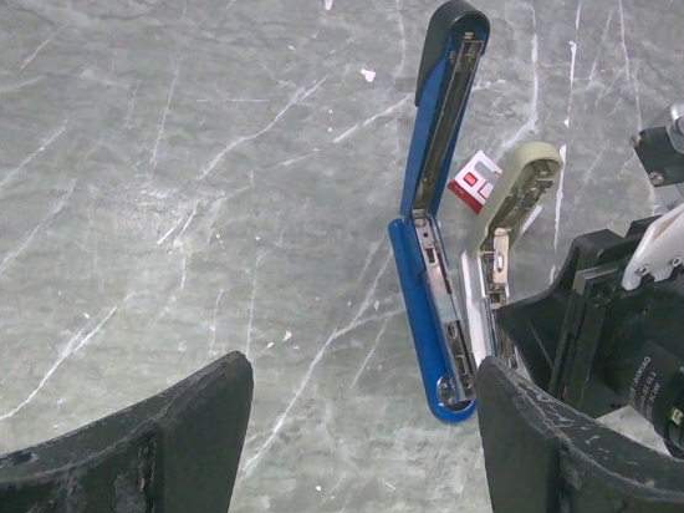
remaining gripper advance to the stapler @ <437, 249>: 189 millimetres
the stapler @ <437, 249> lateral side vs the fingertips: Right
